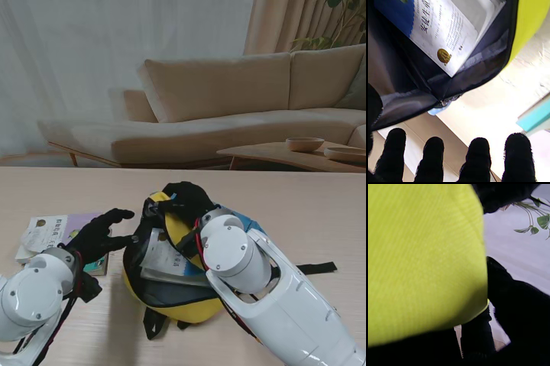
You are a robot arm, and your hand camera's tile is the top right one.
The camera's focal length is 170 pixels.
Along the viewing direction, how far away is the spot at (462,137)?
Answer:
~55.4 cm
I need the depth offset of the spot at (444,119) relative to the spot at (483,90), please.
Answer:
~22.9 cm
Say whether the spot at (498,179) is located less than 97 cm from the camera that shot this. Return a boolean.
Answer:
true
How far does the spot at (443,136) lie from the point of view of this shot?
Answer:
~56.2 cm
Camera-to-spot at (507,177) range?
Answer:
~11.2 cm
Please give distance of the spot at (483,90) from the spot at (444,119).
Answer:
~26.8 cm
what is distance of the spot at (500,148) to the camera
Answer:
~43.1 cm
